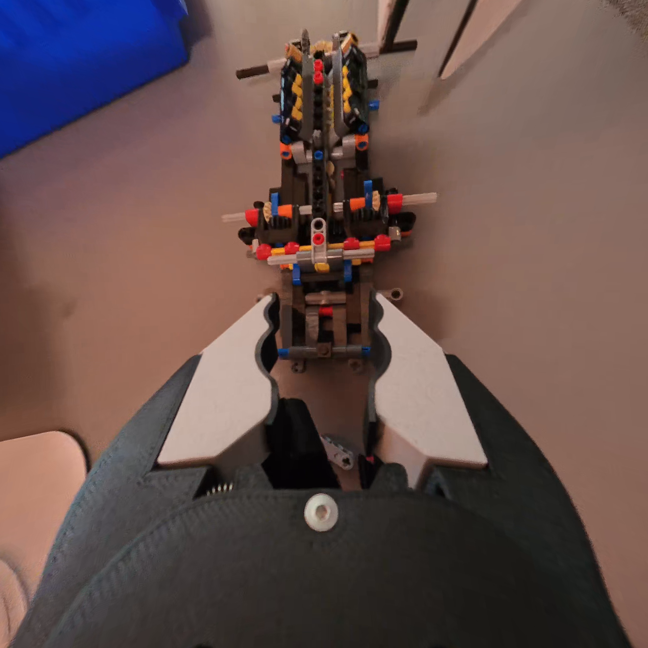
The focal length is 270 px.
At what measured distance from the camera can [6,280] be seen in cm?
22.5

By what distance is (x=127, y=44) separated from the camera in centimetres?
19.6

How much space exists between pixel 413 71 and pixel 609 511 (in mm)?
270

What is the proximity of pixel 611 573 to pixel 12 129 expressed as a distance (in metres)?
0.489

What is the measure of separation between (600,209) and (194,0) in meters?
0.343

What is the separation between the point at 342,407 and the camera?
0.519ft

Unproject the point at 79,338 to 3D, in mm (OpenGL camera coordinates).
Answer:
(-182, -11, -202)

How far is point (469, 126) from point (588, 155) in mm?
66

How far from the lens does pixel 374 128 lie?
0.180 metres

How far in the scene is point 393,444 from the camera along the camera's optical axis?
2.65 inches

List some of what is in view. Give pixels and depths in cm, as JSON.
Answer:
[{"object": "long Lego Technic chassis", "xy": [322, 210], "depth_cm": 14.9}]

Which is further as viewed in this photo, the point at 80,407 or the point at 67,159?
the point at 67,159

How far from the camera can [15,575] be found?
177 mm

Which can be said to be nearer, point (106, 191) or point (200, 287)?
point (200, 287)

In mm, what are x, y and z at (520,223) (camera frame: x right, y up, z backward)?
(111, 57, -153)

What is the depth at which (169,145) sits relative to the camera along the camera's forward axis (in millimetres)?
212

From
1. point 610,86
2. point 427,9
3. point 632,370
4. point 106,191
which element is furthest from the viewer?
point 106,191

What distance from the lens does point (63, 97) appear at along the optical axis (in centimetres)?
21.5
